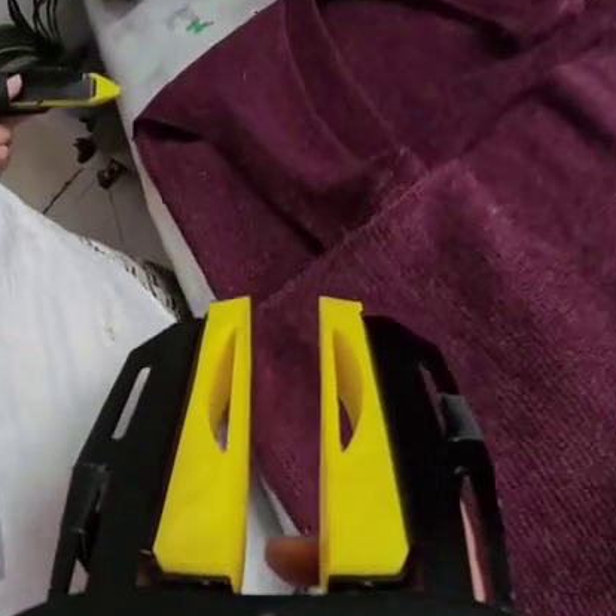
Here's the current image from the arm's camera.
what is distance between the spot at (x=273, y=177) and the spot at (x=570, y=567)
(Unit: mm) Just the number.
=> 324
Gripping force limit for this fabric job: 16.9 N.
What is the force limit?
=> The gripping force limit is 16.9 N.
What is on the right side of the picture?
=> A maroon fabric garment
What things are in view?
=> A maroon garment, white fabric, a black and yellow gripper, part of a second similar gripper, and part of a hand.
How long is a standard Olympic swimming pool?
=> A standard Olympic swimming pool is 50 metres long.
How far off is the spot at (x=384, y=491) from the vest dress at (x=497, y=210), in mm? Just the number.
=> 226
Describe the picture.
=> A gripper with yellow jaws is held over a maroon garment lying on a pale surface, with white fabric at the left and another gripper at the upper left.
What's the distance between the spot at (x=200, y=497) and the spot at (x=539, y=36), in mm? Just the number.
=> 367
